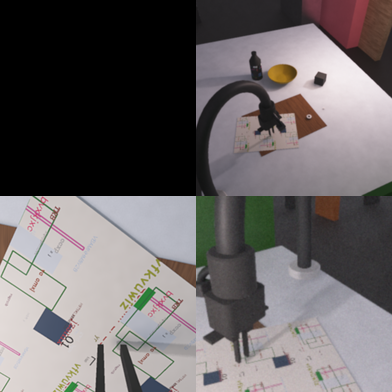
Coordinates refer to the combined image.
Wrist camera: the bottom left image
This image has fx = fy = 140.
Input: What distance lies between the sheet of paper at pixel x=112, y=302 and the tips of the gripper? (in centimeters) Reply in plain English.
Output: Distance from the fingertips to the sheet of paper at pixel x=112, y=302: 4.2 centimeters.
